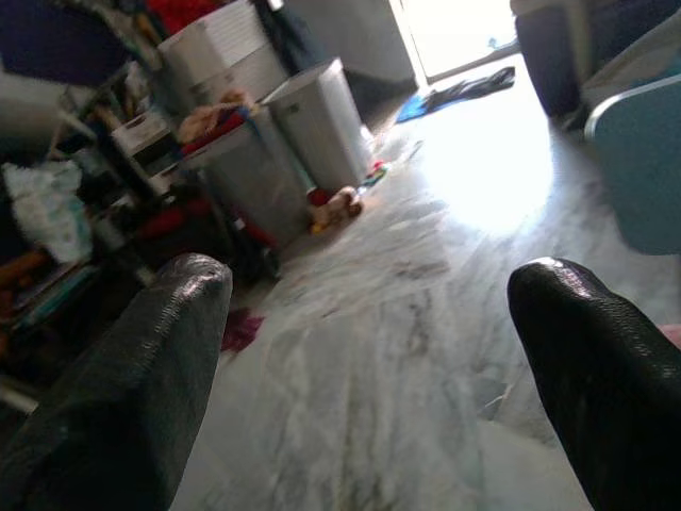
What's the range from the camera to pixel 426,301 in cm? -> approximately 125.9 cm
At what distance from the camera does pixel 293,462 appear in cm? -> approximately 104.7 cm
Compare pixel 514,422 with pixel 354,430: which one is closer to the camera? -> pixel 514,422
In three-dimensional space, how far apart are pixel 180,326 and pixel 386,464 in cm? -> approximately 97.7 cm
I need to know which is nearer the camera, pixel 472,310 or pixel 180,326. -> pixel 180,326
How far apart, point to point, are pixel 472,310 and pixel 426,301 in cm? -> approximately 14.7 cm
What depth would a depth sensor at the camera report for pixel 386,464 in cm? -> approximately 93.7 cm
